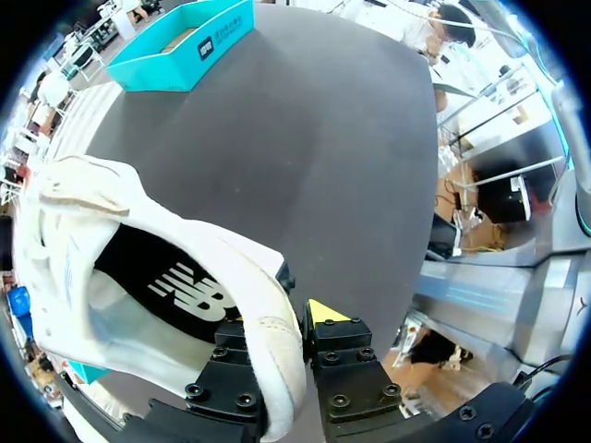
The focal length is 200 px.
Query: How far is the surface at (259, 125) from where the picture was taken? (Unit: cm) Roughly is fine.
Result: 35 centimeters
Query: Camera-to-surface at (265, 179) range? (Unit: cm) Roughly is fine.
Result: 34 centimeters
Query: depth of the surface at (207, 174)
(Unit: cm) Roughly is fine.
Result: 33 centimeters
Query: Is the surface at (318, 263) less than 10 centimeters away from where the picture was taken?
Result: No
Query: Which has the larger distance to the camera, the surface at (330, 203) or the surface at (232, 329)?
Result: The surface at (330, 203)
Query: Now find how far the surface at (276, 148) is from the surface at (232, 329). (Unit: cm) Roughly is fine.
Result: 33 centimeters
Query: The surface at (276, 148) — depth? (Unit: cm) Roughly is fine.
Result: 35 centimeters
